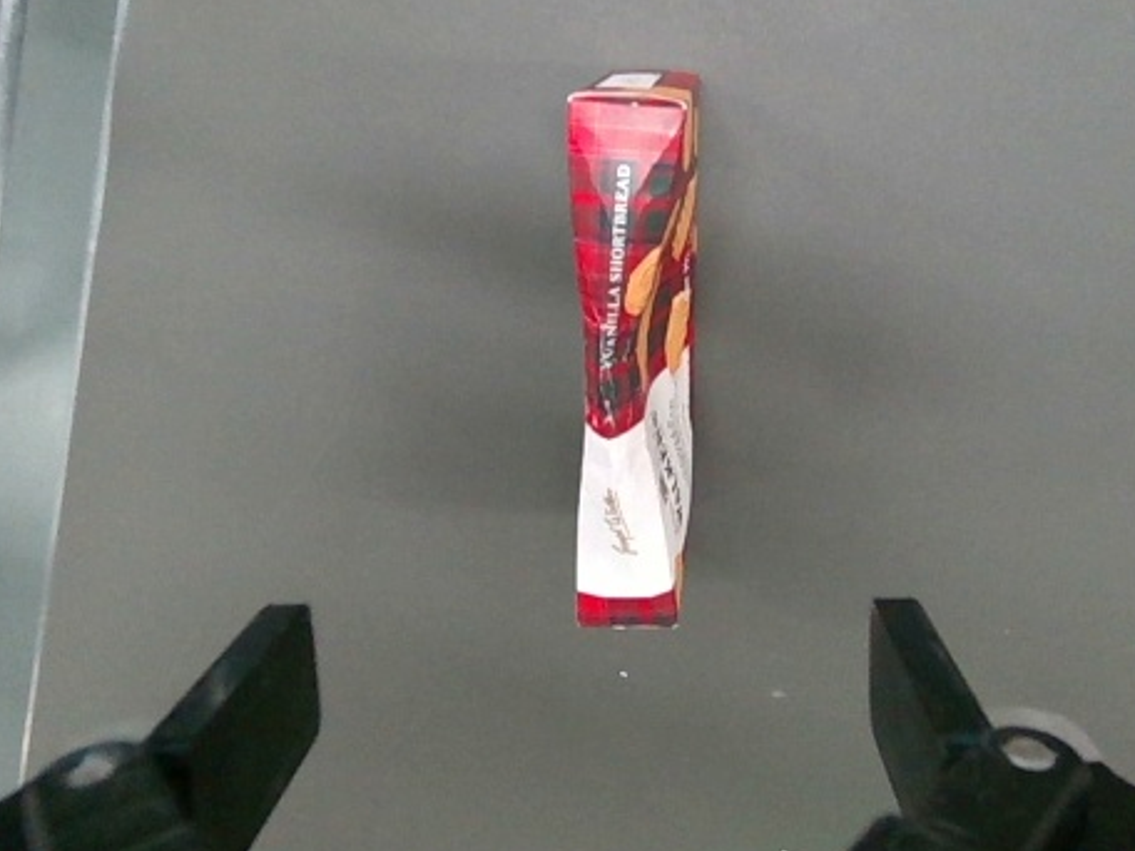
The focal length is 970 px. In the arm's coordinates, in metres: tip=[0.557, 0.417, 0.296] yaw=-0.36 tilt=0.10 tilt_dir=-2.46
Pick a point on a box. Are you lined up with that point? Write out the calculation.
Box: at (635, 120)
Where the gripper would land: (647, 309)
Offset right in the picture ≈ -0.002 m
Offset up in the picture ≈ 0.069 m
Picture right, in the arm's axes = (cos(yaw), sin(yaw)) = (cos(-0.36), sin(-0.36)) = (0.936, -0.352)
Picture up, in the arm's axes = (-sin(yaw), cos(yaw)) = (0.352, 0.936)
Move = offset right * picture right + offset up * picture up = -0.002 * (0.936, -0.352) + 0.069 * (0.352, 0.936) = (0.022, 0.065) m
New position = tip + move = (0.557, 0.417) + (0.022, 0.065) = (0.579, 0.482) m
Length of the move = sqrt(0.022^2 + 0.065^2) = 0.069 m
Lined up (within 0.02 m)? 0.069 >= 0.02, so no
